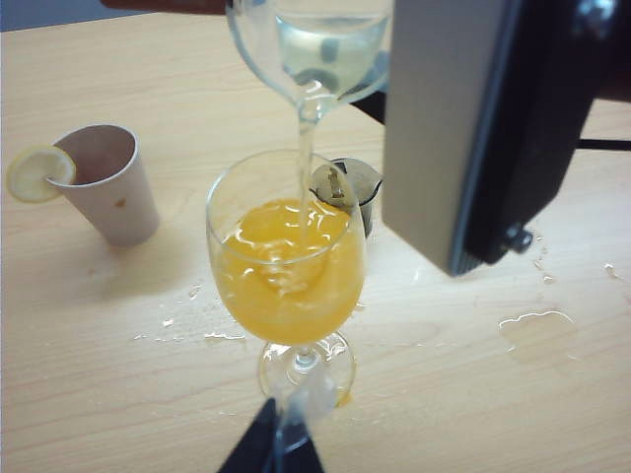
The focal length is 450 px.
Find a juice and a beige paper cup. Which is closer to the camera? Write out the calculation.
Juice: pixel (290, 281), depth ≈ 20.1 cm
Beige paper cup: pixel (110, 191), depth ≈ 35.7 cm
Compare the depths: 20.1 < 35.7
Closer to the camera: juice
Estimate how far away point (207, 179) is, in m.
0.472
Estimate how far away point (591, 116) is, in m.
0.516
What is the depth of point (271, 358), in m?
0.354
